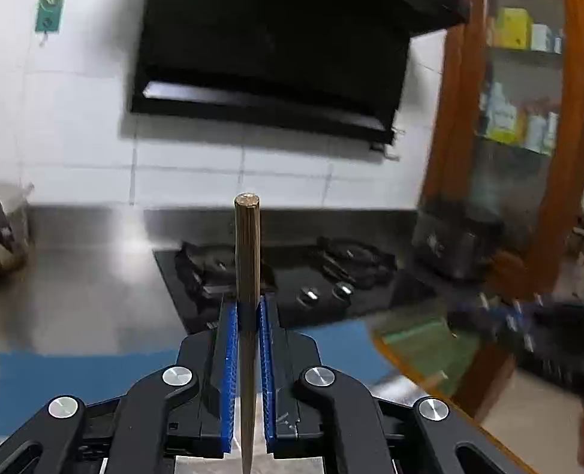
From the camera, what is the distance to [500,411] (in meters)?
1.335

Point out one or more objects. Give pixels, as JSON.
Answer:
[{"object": "wooden chopstick", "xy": [247, 254]}]

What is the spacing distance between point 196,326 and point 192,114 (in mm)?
545

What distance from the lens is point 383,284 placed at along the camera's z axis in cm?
106.4

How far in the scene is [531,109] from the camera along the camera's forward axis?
112.8cm

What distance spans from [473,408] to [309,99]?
1.363 m

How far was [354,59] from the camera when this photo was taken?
105.2 cm

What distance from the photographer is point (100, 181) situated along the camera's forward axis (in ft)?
2.974

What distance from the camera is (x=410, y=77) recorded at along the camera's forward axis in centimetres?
130.1

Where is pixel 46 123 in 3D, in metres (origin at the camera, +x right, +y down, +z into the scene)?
(-0.632, -0.288, 0.771)

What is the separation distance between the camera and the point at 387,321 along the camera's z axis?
0.879m

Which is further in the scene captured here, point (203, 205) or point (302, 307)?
point (203, 205)

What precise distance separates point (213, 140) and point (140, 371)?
28.08 inches

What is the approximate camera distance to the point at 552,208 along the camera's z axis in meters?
1.084

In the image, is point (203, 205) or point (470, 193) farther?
point (470, 193)

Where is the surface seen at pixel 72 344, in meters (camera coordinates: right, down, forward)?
(-0.387, 0.202, 0.560)

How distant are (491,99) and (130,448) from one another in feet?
5.224

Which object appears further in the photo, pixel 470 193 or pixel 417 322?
pixel 470 193
